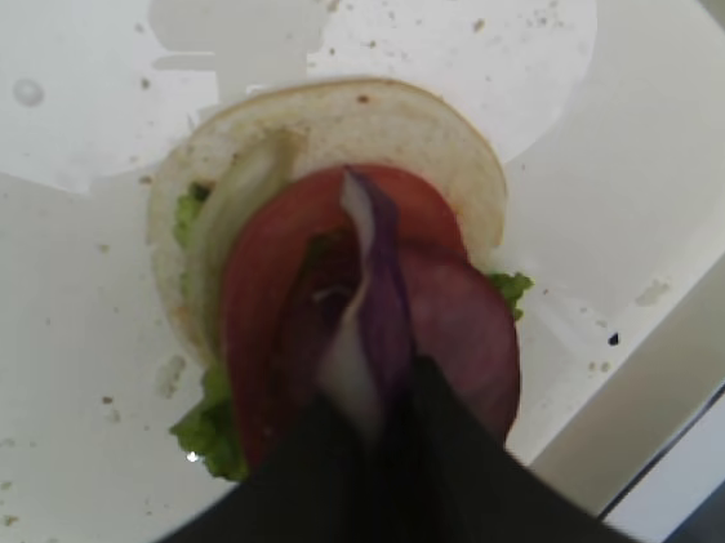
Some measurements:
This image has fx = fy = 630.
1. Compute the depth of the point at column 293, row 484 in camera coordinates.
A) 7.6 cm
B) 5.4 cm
A
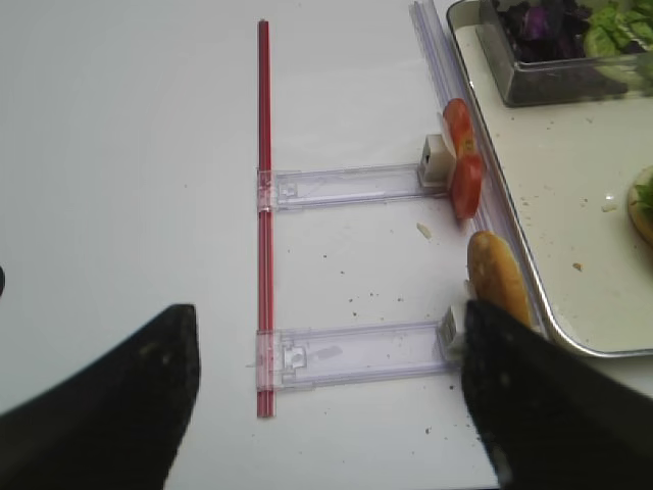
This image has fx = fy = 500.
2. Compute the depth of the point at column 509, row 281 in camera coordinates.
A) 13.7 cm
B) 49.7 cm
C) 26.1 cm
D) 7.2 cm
C
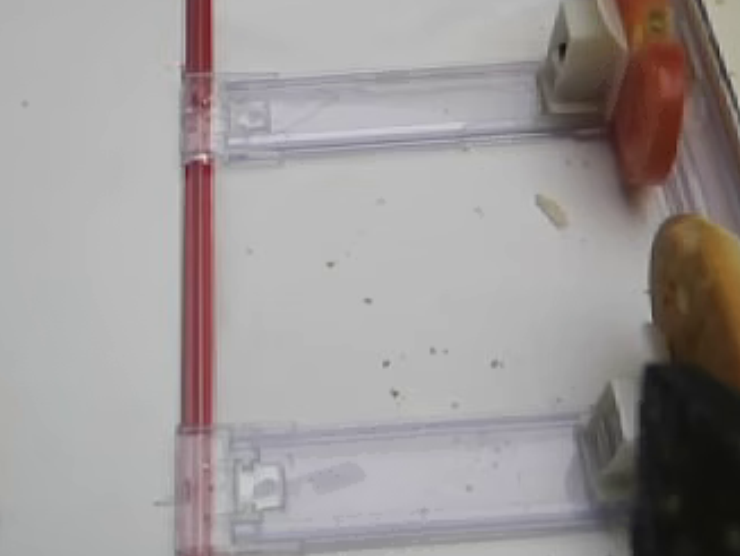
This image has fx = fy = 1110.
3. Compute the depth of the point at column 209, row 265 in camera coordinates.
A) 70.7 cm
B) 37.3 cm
B
